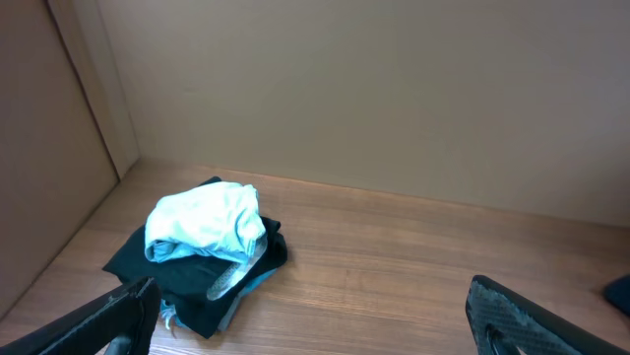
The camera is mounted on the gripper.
the plain beige wall at column 395, row 89 vs the surface at column 248, row 159 closest: the plain beige wall at column 395, row 89
distance camera to the shirt at column 205, row 222: 587 millimetres
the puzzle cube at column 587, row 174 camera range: puzzle cube not found
depth of the surface at column 69, row 311: 603 millimetres
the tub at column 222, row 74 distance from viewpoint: no tub visible
distance camera to the surface at column 388, row 326: 642 millimetres
